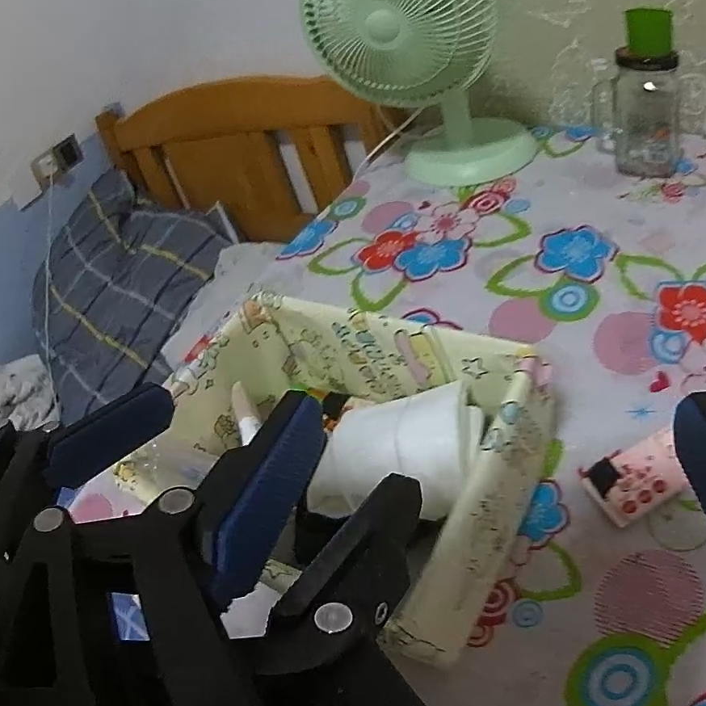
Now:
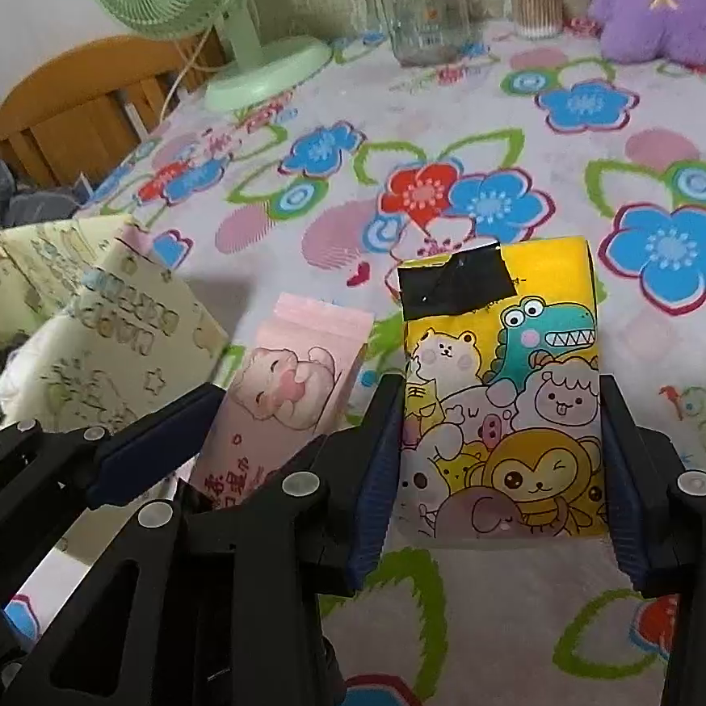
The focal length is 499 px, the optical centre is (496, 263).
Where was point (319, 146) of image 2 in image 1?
[571, 248]
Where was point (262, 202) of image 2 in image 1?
[531, 298]
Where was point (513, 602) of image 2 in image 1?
out of view
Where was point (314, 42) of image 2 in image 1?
[519, 128]
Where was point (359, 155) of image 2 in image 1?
[618, 265]
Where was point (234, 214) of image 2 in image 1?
[503, 306]
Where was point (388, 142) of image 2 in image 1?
[642, 256]
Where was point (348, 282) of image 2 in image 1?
[650, 388]
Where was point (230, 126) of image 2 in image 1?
[453, 204]
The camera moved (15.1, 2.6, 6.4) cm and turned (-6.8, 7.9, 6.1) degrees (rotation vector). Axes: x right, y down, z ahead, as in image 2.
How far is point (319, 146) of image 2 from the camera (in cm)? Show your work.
In image 1: (571, 248)
Lens distortion: too large to triangulate
Estimated depth ≈ 39.2 cm
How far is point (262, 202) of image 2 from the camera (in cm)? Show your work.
In image 1: (531, 298)
Lens distortion: too large to triangulate
Estimated depth ≈ 34.9 cm
